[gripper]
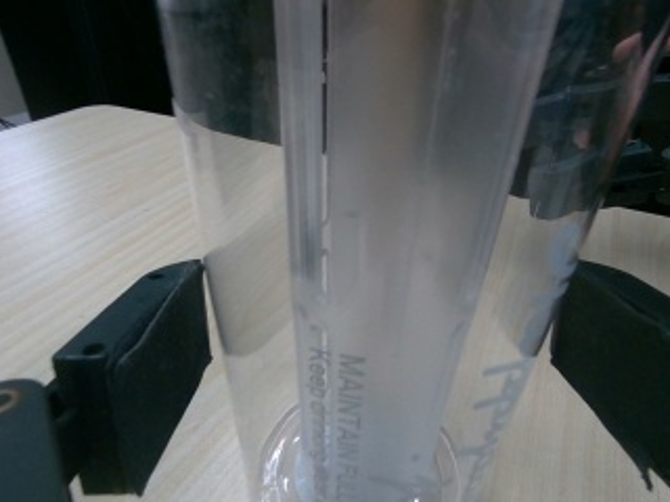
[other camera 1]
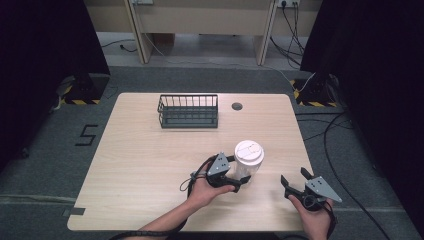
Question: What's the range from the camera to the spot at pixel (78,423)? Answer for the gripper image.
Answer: 6.4 centimetres

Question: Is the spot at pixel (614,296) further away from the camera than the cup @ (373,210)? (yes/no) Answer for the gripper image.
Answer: Yes

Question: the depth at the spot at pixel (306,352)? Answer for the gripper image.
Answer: 7.0 centimetres

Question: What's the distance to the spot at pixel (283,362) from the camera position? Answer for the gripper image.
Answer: 7.3 centimetres

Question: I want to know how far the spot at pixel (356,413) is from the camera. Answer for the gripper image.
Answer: 7.3 centimetres

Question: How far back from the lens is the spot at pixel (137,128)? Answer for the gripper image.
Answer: 43.0 centimetres

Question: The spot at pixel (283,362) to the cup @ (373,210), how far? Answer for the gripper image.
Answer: 3.2 centimetres

